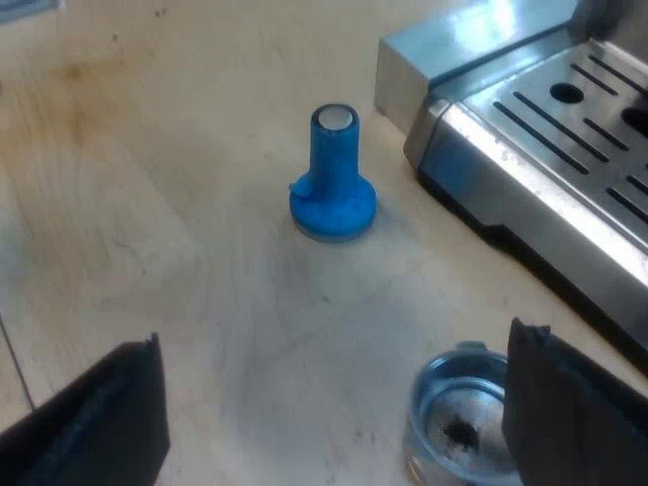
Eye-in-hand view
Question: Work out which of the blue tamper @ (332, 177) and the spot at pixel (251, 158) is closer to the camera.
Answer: The blue tamper @ (332, 177).

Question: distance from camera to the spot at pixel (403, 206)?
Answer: 14.7in.

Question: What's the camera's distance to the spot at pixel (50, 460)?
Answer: 2.7in.

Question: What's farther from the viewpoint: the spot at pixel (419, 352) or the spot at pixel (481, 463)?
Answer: The spot at pixel (419, 352).

